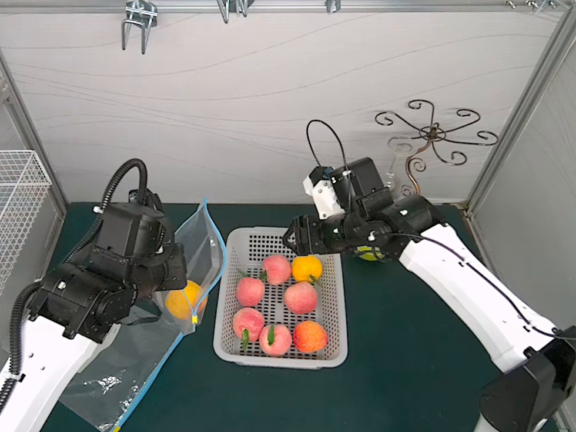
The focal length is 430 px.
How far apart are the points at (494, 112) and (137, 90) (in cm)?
86.2
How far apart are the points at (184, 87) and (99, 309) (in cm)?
70.6
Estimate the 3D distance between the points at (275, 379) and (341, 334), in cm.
17.2
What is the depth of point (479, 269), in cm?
51.0
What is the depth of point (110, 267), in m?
0.490
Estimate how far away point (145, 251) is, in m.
0.510
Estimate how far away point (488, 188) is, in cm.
119.7
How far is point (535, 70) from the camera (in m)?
0.962
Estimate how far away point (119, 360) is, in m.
0.923
